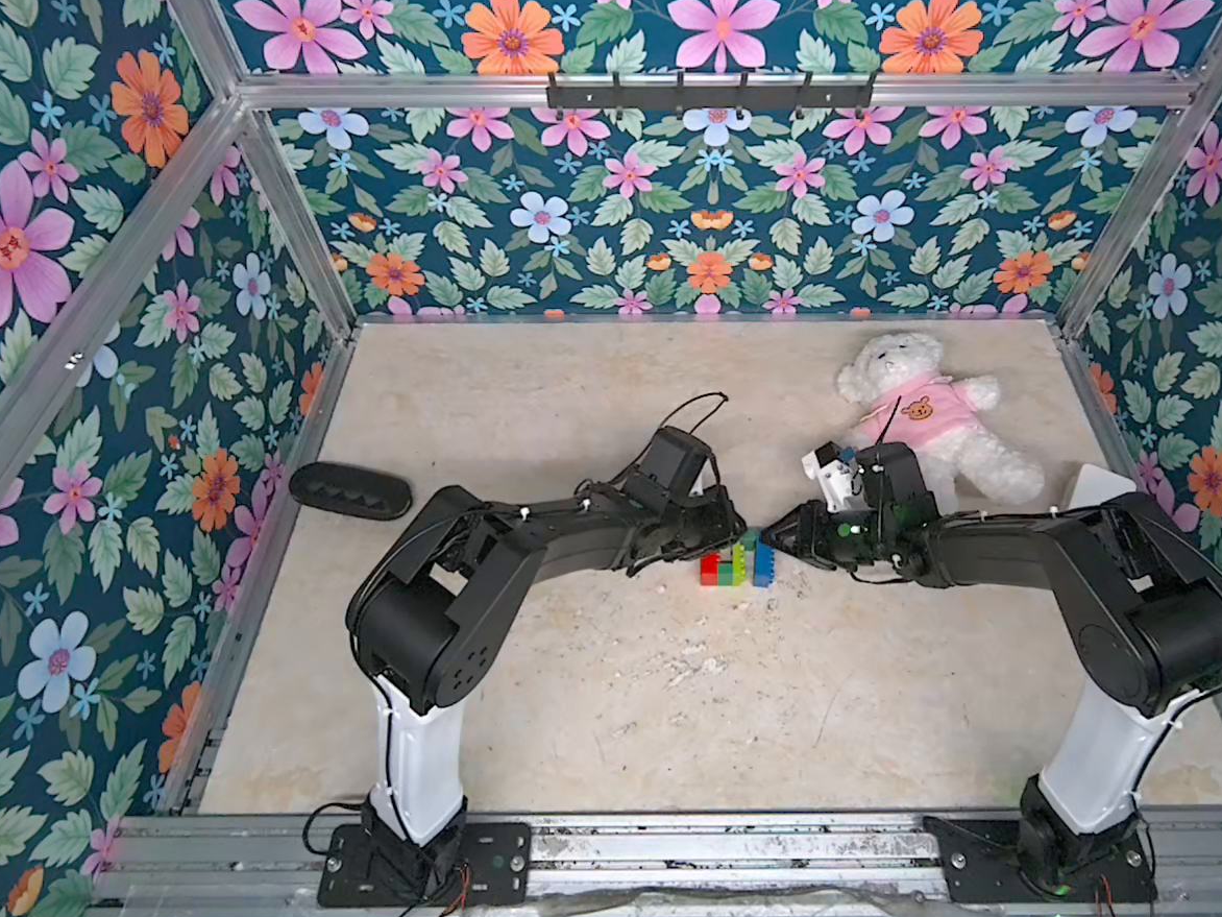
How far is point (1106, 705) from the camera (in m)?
0.548
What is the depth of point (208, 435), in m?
0.936
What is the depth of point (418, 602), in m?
0.521
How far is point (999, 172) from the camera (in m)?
1.065
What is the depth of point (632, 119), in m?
1.000
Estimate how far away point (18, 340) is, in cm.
66.7
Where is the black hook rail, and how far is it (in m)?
(560, 96), 0.929 m
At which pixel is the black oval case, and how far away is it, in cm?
(360, 491), 98.5 cm
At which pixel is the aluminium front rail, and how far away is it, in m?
(170, 894), 0.739 m
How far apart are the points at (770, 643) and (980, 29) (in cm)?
76.8
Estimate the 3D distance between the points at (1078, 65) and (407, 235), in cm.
93.0
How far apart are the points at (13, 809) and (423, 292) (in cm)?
78.5
